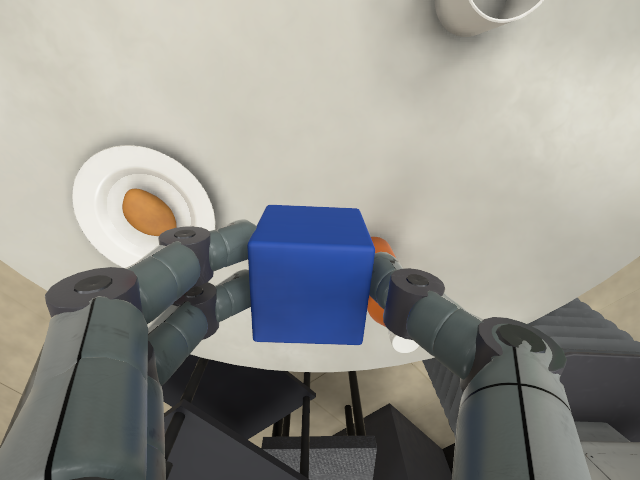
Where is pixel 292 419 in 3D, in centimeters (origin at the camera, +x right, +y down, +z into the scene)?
(-16.8, 109.8, 183.6)

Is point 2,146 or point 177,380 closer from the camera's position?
point 2,146

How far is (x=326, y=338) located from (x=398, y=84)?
0.410 m

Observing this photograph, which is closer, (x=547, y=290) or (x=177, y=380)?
(x=547, y=290)

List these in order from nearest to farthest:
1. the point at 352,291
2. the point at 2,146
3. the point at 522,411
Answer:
the point at 522,411
the point at 352,291
the point at 2,146

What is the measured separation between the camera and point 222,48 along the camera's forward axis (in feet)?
1.317

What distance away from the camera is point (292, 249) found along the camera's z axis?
10.6cm

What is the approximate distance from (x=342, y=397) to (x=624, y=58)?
181.2 cm

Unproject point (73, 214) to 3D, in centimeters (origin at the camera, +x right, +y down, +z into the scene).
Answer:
(-40.5, -4.2, 49.4)

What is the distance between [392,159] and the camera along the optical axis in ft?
1.525

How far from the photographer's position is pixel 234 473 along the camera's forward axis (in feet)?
2.676

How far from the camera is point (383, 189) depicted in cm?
48.4

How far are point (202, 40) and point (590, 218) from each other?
0.666 m

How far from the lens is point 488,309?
0.586m

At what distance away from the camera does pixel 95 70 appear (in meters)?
0.410

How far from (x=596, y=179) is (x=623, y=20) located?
0.707ft

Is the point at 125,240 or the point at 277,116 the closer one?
the point at 277,116

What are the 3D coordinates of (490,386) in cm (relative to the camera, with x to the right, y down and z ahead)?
(3.7, 3.2, 6.5)

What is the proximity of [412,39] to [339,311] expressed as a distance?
0.425 metres

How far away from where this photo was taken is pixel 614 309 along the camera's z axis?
1.526 meters

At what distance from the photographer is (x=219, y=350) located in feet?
2.031

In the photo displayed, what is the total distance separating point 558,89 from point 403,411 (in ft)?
6.176

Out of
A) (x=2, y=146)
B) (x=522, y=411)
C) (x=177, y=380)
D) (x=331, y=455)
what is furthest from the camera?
(x=331, y=455)
